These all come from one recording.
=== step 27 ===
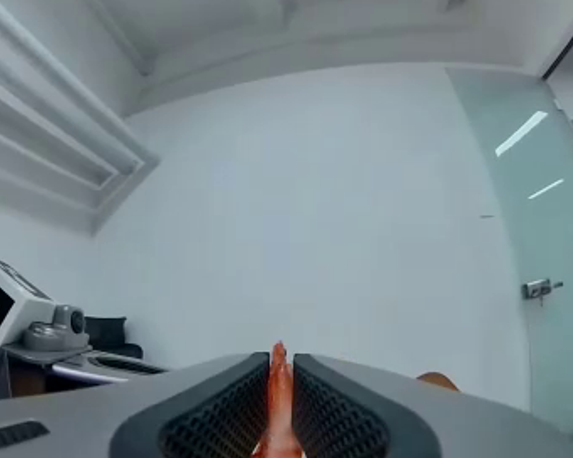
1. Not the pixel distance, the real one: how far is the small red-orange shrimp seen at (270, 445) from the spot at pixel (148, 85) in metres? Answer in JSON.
{"result_m": 2.53}
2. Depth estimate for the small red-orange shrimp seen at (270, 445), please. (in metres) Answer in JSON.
{"result_m": 0.09}
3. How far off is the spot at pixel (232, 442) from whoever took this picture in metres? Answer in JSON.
{"result_m": 0.08}
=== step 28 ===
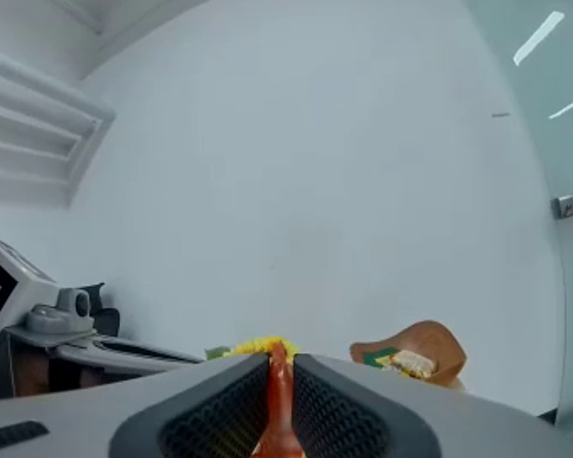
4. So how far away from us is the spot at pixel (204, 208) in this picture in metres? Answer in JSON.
{"result_m": 1.07}
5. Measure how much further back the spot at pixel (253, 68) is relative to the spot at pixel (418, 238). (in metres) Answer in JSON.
{"result_m": 0.18}
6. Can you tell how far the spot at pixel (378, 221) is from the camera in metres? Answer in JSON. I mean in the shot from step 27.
{"result_m": 1.19}
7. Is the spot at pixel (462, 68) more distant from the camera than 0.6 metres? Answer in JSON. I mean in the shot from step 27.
{"result": true}
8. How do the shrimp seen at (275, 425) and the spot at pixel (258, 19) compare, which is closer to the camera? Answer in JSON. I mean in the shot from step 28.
{"result": "shrimp seen at (275, 425)"}
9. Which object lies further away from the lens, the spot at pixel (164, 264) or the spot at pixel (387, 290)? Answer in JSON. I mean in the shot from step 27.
{"result": "spot at pixel (164, 264)"}
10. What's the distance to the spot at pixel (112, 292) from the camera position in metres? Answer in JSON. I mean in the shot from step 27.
{"result_m": 1.31}
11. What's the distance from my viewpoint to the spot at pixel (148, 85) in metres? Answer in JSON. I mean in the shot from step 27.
{"result_m": 1.88}
